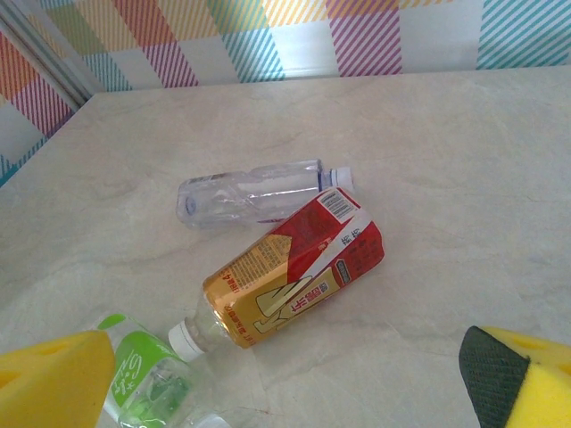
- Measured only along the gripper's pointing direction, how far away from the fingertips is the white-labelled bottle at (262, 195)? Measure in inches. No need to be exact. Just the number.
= 10
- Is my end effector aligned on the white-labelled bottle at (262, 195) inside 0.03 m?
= no
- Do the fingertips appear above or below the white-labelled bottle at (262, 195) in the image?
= below
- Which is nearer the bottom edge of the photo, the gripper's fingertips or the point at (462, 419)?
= the point at (462, 419)
